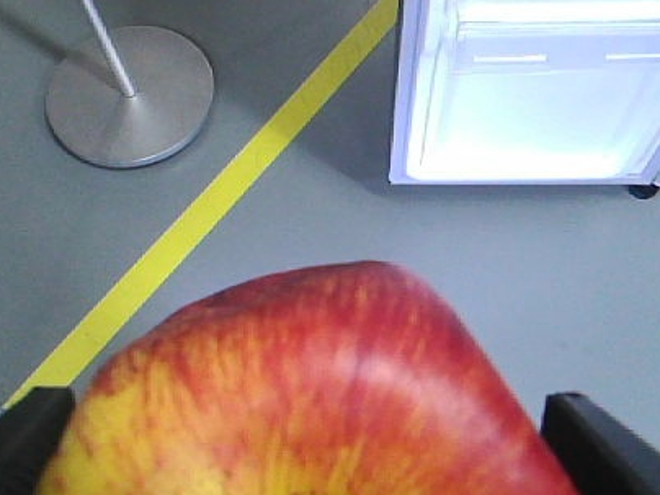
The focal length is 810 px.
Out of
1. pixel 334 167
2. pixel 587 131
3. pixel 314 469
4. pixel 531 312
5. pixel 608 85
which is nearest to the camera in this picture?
pixel 314 469

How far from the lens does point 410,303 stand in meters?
0.107

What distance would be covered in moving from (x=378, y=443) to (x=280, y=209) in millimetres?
1172

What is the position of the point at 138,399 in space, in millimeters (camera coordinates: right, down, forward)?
(-23, 18, 95)

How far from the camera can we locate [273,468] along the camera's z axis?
0.300ft

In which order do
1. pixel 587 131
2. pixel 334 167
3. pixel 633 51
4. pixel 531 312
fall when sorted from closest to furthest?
pixel 633 51
pixel 587 131
pixel 531 312
pixel 334 167

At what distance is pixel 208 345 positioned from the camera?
0.321 feet

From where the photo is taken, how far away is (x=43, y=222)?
4.131ft

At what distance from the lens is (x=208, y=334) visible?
0.327ft

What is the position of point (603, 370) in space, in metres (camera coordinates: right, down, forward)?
(0.378, 0.169, 1.128)

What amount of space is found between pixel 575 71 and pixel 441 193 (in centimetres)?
34.6

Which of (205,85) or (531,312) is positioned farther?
(205,85)

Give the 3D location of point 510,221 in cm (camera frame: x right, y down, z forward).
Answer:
(27.5, -4.0, 123.5)

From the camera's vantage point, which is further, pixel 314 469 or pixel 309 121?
pixel 309 121

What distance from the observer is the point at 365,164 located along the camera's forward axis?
50.80 inches

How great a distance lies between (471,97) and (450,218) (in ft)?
0.906

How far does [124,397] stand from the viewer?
0.096m

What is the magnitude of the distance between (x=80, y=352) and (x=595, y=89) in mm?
783

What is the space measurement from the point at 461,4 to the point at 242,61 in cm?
62.4

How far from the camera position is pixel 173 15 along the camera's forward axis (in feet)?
4.743

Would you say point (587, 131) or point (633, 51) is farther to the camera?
point (587, 131)

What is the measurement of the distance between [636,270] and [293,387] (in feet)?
3.903

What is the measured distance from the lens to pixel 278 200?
126.7 cm
